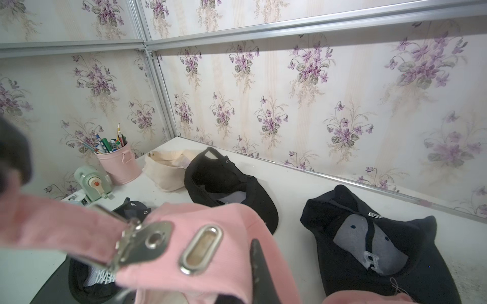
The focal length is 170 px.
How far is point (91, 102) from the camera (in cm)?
61.1
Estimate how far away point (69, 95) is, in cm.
55.8
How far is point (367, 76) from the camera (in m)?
0.418
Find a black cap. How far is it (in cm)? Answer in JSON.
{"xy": [217, 184], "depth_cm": 48.4}
